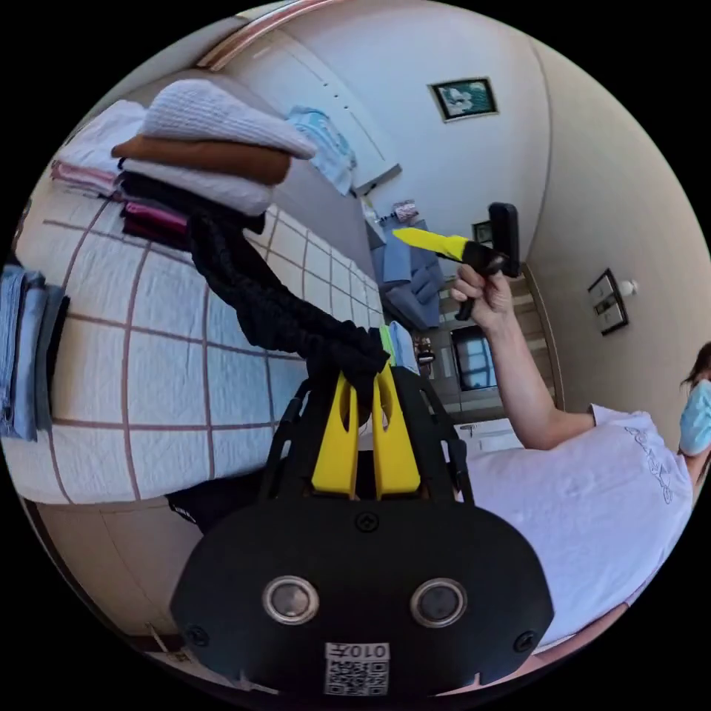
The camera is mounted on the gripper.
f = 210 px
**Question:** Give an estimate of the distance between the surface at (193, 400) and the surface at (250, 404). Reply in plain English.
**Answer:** The distance from the surface at (193, 400) to the surface at (250, 404) is 13.6 cm.

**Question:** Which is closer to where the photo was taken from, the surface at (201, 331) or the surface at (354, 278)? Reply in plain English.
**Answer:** Comparing how far the surface at (201, 331) and the surface at (354, 278) are from the camera, the nearer is the surface at (201, 331).

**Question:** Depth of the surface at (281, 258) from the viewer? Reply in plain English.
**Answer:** The depth of the surface at (281, 258) is 65.6 cm.

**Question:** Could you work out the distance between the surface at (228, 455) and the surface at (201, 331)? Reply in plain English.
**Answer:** Going straight from the surface at (228, 455) to the surface at (201, 331) covers 27.1 cm.

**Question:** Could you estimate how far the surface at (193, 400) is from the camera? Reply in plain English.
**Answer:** The surface at (193, 400) sits 32.7 cm from the camera.

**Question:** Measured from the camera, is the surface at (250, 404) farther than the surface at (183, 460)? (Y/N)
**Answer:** Y

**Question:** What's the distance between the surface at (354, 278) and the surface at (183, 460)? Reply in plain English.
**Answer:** The distance from the surface at (354, 278) to the surface at (183, 460) is 113.1 cm.

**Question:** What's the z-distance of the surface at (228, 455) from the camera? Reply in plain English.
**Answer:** From the look of it, the surface at (228, 455) is 35.6 cm from the camera.

